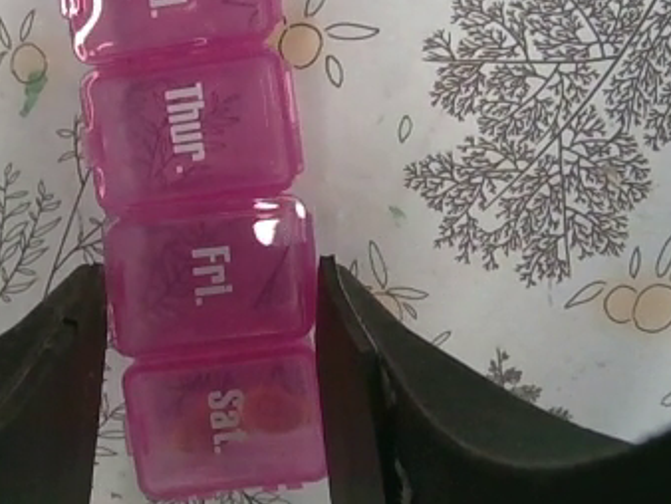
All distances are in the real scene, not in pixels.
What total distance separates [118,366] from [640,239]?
117mm

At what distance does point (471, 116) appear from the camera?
0.170 metres

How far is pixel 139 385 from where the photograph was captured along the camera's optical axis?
14.9 cm

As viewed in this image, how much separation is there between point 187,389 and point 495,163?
0.263 ft

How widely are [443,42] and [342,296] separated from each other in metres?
0.068

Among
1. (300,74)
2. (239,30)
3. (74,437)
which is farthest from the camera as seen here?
(300,74)

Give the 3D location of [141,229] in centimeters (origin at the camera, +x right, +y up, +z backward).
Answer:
(-3.7, 0.4, -14.5)

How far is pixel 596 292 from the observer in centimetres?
17.9

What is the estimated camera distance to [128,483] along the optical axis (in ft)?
0.575

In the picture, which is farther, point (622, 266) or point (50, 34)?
point (622, 266)

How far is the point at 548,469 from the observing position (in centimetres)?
4.7

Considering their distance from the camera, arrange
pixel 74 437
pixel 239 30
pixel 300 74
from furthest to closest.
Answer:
pixel 300 74
pixel 239 30
pixel 74 437

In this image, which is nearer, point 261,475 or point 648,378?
point 261,475

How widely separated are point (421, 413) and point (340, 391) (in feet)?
0.143

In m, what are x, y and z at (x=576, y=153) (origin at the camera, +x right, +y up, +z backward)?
(0.051, 0.021, -0.174)

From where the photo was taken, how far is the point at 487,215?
17.4cm

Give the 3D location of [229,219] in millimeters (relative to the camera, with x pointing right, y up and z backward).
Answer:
(-20, 6, -147)

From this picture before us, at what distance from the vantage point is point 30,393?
85 millimetres

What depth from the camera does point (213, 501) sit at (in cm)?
17.8

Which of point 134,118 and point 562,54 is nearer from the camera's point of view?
point 134,118

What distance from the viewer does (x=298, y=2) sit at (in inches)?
6.36

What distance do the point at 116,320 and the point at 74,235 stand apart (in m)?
0.028

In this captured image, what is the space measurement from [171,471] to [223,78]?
0.252 ft
